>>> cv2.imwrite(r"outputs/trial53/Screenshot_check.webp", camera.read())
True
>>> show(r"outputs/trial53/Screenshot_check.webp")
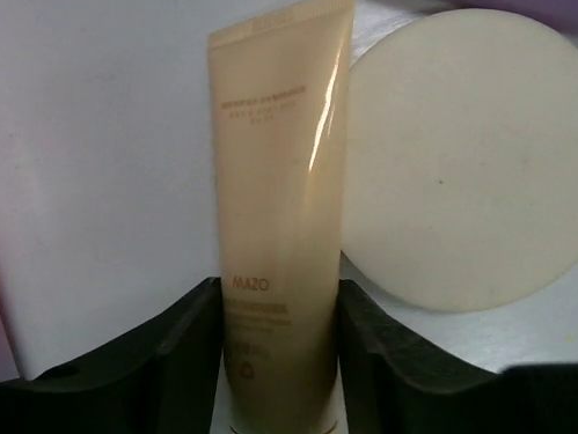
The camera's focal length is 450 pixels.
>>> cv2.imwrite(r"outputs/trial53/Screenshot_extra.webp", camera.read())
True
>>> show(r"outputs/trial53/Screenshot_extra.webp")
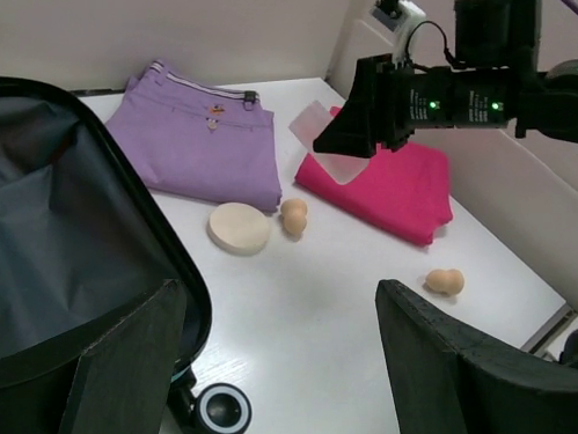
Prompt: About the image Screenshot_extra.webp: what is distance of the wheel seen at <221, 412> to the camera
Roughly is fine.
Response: 41 cm

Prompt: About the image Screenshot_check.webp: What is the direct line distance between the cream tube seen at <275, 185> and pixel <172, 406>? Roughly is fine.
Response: 6 cm

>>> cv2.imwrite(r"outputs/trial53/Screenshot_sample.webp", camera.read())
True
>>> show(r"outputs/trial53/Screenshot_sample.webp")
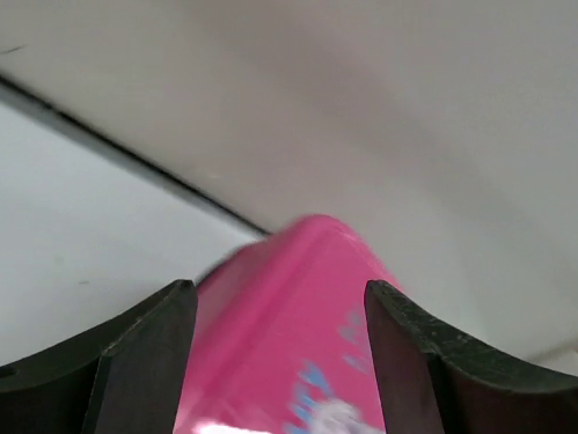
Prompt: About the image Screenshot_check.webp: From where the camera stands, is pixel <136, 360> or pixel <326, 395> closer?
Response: pixel <136, 360>

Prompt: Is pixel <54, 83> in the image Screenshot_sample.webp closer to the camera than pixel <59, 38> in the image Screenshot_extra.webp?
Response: yes

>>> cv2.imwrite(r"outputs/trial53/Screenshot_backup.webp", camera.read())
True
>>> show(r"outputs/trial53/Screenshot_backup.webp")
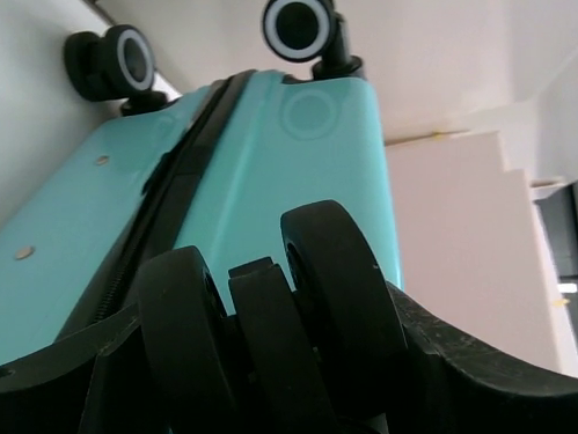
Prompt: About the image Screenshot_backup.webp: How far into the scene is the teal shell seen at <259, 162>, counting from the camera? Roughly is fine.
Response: 26 cm

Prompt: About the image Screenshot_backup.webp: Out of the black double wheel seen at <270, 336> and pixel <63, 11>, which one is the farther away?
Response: pixel <63, 11>

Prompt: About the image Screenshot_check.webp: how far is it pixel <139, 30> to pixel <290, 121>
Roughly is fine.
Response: 7 cm

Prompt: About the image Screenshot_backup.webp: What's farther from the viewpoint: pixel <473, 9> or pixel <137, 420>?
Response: pixel <473, 9>

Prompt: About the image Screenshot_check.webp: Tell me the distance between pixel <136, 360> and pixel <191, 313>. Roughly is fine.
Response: 3 cm

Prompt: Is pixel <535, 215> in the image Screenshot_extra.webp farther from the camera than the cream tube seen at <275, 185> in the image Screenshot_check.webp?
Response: yes

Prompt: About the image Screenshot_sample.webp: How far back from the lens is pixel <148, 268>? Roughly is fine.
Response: 55 cm

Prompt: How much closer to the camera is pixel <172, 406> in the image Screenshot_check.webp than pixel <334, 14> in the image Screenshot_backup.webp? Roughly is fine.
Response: 24 cm

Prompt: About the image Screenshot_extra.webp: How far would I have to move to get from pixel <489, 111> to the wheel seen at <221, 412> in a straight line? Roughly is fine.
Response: 37 cm

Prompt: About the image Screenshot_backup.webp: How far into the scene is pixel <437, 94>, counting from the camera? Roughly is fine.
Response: 73 cm

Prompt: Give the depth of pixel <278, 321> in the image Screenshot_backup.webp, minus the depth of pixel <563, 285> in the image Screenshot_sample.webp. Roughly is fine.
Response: -66 cm

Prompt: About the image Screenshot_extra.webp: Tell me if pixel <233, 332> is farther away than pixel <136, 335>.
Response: yes

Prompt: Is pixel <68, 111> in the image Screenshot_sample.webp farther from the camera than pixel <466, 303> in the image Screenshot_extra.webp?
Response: no

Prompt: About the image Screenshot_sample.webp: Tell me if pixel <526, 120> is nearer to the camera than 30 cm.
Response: no

